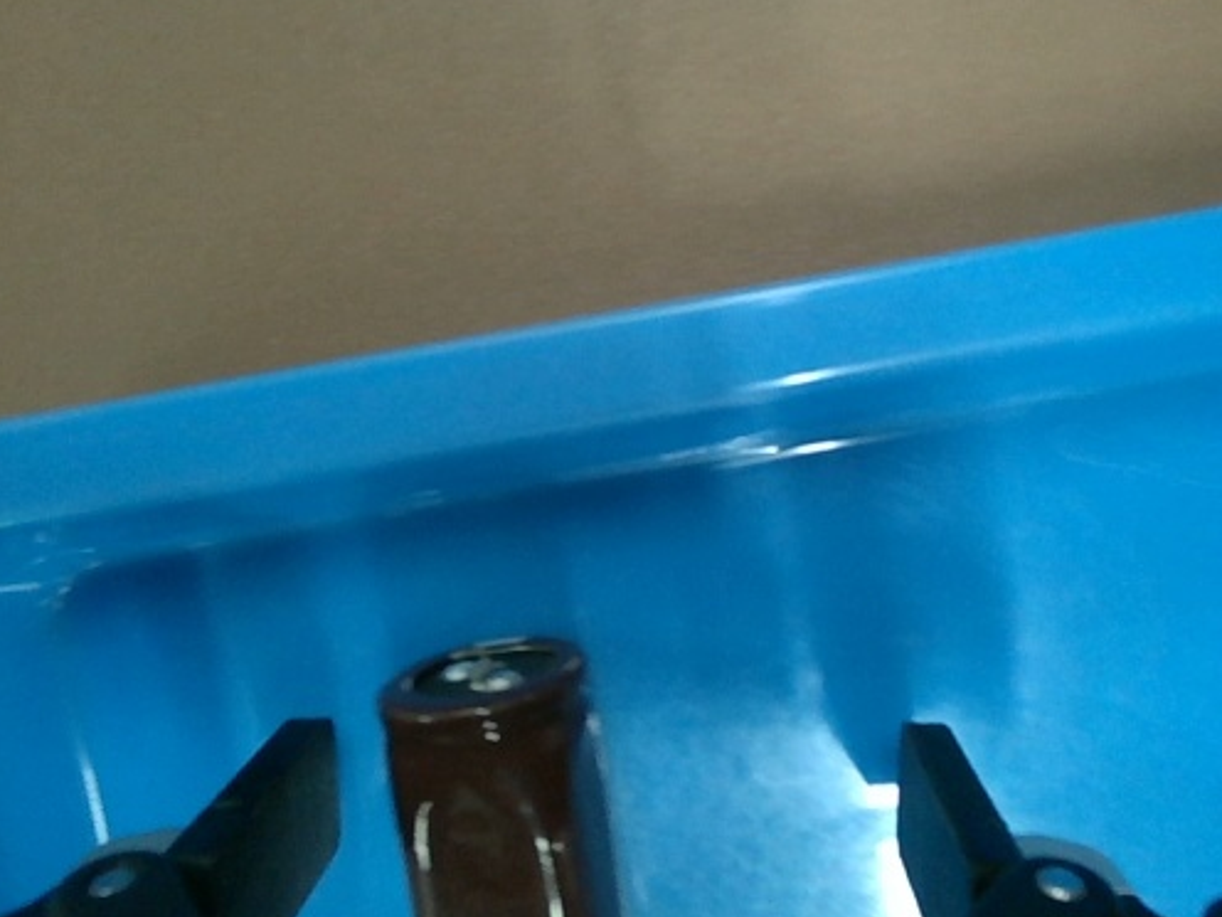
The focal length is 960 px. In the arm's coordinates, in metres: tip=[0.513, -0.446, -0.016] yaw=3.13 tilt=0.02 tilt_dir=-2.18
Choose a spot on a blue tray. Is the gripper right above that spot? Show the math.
Blue tray: at (1100, 501)
Going straight down, the gripper lands at: (618, 776)
Error right in the picture ≈ 0.077 m
Error up in the picture ≈ 0.048 m
Picture right, in the arm's axes = (cos(yaw), sin(yaw)) = (cos(3.13), sin(3.13)) = (-1.000, 0.012)
Picture up, in the arm's axes = (-sin(yaw), cos(yaw)) = (-0.012, -1.000)
Move = error right × picture right + error up × picture up = 0.077 × (-1.000, 0.012) + 0.048 × (-0.012, -1.000) = (-0.078, -0.047) m
Target = tip + move = (0.513, -0.446) + (-0.078, -0.047) = (0.435, -0.493) m
Length of the move = √((-0.078)² + (-0.047)²) = 0.091 m
Lined up (within 0.02 m)? 0.091 ≥ 0.02, so no
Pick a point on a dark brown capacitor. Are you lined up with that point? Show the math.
Dark brown capacitor: at (486, 723)
Going straight down, the gripper lands at: (618, 776)
Error right in the picture ≈ -0.016 m
Error up in the picture ≈ 0.024 m
Picture right, in the arm's axes = (cos(yaw), sin(yaw)) = (cos(3.13), sin(3.13)) = (-1.000, 0.012)
Picture up, in the arm's axes = (-sin(yaw), cos(yaw)) = (-0.012, -1.000)
Move = error right × picture right + error up × picture up = -0.016 × (-1.000, 0.012) + 0.024 × (-0.012, -1.000) = (0.016, -0.024) m
Target = tip + move = (0.513, -0.446) + (0.016, -0.024) = (0.529, -0.470) m
Length of the move = √(0.016² + (-0.024)²) = 0.029 m
Lined up (within 0.02 m)? 0.029 ≥ 0.02, so no
